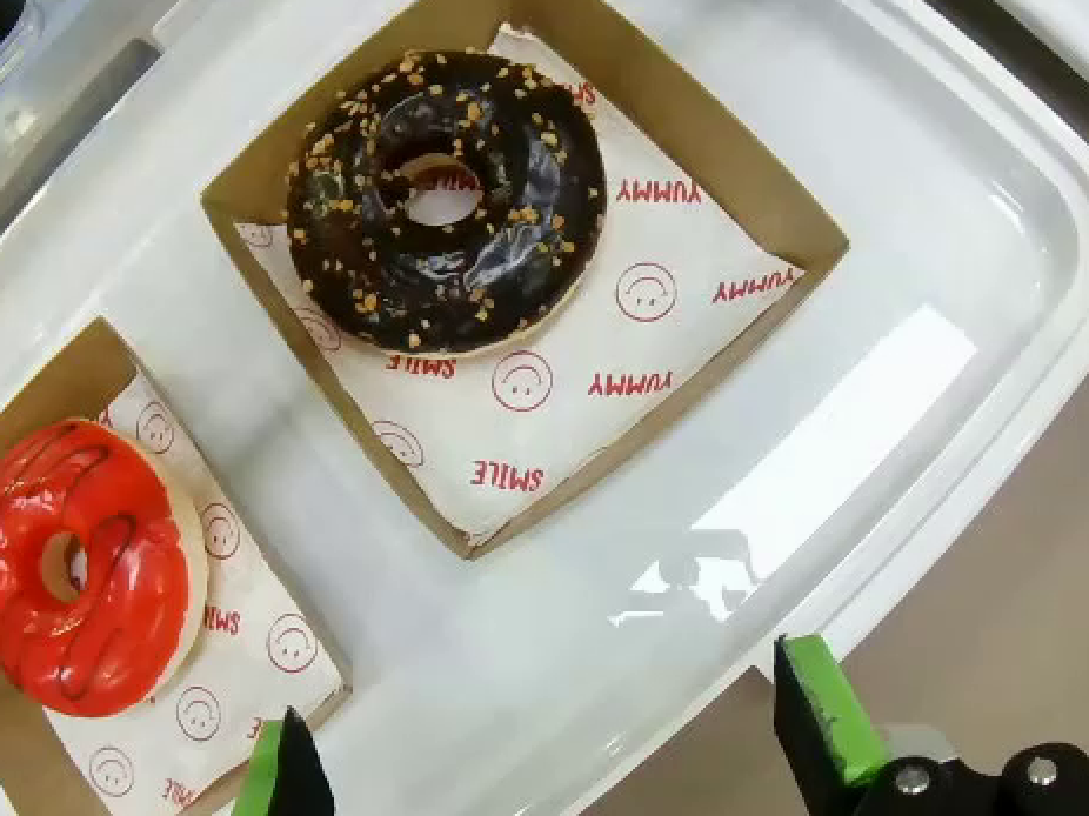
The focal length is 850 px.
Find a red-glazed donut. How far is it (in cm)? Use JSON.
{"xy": [92, 654], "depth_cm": 23.8}
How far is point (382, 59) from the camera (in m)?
0.24
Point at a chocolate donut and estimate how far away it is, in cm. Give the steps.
Location: (401, 283)
Edges: (288, 202), (605, 202)
Size in pixels = 605 - 288 = 317 px
Physical size ≈ 9.0 cm
Depth = focal length · physical size / size in pixels = 850 · 9.0 / 317 = 24.1 cm
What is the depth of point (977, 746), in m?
0.21
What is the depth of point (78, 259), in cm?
28.6
